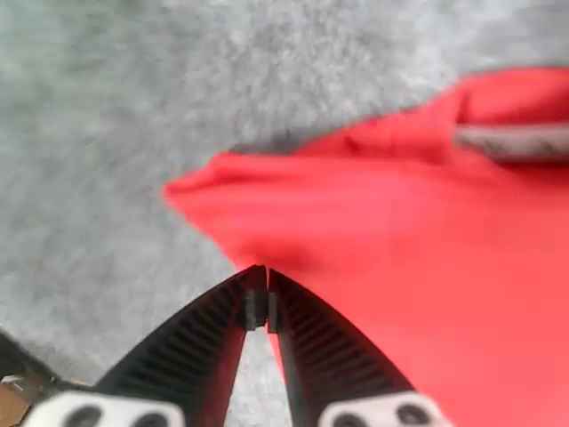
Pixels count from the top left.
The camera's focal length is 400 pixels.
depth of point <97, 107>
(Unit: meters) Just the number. 0.12
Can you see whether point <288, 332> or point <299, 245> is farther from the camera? point <299, 245>
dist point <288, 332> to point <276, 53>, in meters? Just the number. 0.07
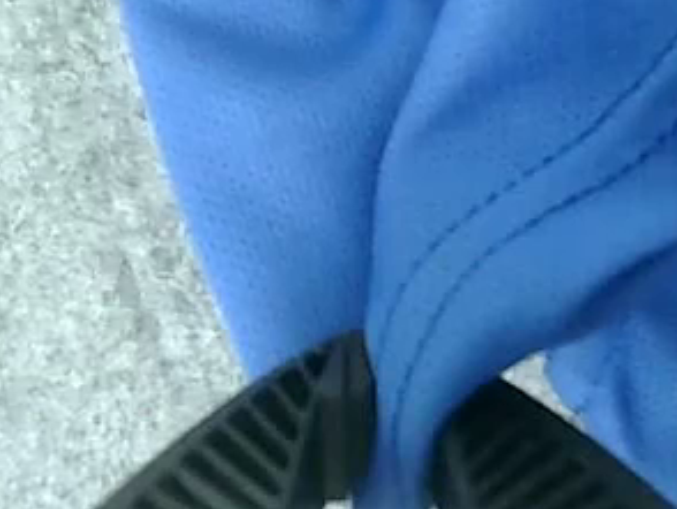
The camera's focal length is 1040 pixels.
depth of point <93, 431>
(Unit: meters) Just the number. 0.20
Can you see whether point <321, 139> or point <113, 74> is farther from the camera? point <113, 74>
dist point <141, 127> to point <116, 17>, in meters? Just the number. 0.02
